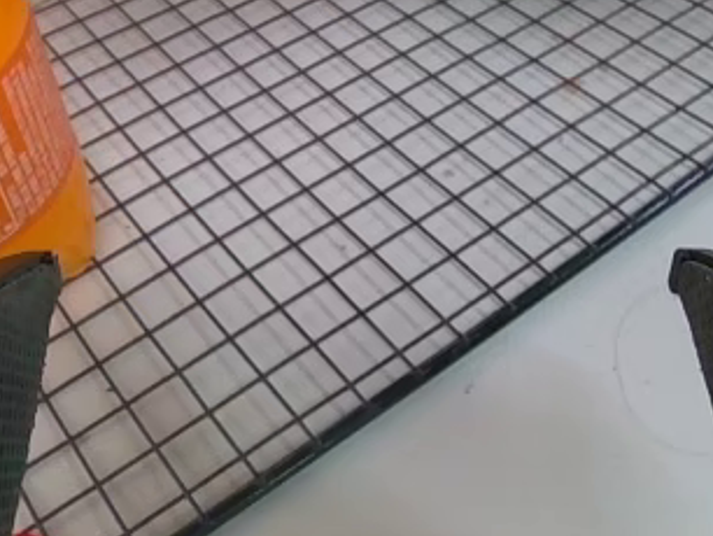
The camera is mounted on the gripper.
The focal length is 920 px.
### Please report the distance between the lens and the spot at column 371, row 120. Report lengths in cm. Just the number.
24

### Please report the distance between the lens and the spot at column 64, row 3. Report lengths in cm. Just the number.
28

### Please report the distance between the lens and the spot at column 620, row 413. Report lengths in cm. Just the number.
18

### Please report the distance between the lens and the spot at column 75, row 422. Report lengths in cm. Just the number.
19

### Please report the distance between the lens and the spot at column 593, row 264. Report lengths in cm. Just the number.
21

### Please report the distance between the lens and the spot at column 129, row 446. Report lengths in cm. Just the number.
18

